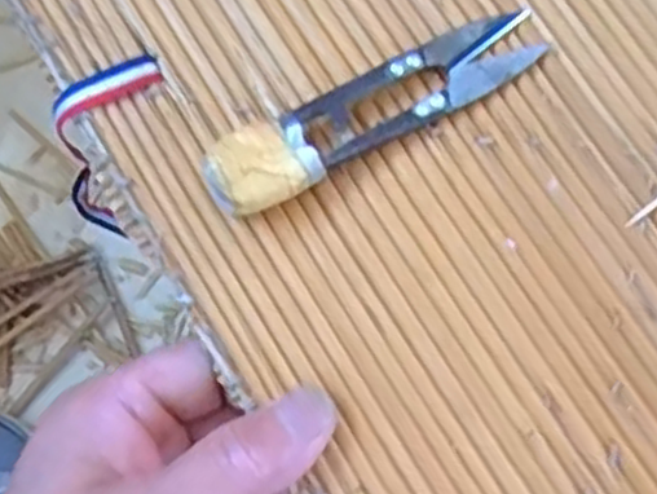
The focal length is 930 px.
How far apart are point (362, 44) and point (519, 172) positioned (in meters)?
0.058

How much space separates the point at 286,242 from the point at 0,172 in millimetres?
546

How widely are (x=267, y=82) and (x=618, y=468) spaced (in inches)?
5.58

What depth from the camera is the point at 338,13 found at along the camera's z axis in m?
0.274

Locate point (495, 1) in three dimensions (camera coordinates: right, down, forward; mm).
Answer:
(49, -71, 273)

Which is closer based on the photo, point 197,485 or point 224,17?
point 197,485

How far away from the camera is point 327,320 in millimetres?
250

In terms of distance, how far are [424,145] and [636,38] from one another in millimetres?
71

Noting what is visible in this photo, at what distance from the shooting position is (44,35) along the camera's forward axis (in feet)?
0.893

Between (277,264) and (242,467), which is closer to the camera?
(242,467)

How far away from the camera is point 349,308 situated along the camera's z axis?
250mm

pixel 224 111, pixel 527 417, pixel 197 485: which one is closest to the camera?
pixel 197 485

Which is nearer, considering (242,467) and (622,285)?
(242,467)

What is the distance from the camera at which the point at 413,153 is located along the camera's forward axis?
0.856 ft

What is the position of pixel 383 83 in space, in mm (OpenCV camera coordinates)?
(15, -46, 261)

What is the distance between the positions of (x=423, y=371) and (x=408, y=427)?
0.015 meters

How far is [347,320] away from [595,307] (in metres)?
0.067

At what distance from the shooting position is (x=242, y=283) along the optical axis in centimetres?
25.1

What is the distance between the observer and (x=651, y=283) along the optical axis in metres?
0.249

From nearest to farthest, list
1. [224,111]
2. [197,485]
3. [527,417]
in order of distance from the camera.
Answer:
[197,485], [527,417], [224,111]

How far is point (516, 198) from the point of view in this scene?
257 millimetres

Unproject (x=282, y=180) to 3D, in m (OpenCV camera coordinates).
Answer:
(-0.012, -0.018, 0.246)

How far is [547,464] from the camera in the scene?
0.237m
